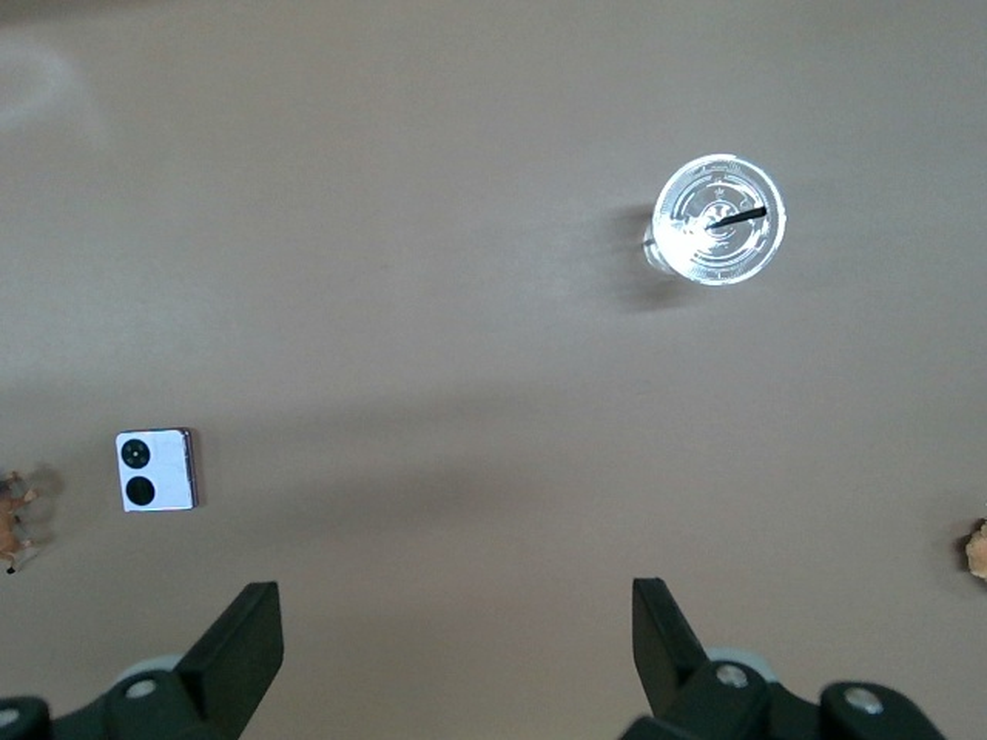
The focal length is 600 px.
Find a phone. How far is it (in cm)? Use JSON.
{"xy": [156, 470], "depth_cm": 61.6}
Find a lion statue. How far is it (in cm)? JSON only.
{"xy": [10, 518], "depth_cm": 62.2}
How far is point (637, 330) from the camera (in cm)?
59.2
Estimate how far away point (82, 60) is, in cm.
59.7
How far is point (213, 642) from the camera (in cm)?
11.9
